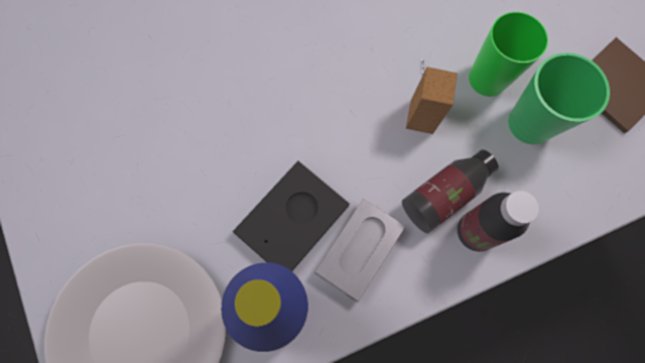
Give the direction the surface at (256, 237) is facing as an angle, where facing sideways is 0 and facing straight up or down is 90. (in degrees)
90 degrees

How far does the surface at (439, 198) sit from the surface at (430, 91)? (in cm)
11 cm

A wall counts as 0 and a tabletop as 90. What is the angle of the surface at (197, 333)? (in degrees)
67 degrees

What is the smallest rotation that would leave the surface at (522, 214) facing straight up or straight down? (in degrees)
0 degrees

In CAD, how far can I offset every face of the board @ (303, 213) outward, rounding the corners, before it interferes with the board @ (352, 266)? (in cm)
1 cm

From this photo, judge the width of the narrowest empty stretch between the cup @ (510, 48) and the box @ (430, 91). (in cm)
5 cm

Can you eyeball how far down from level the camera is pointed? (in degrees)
74 degrees

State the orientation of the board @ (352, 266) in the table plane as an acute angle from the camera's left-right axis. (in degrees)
57 degrees

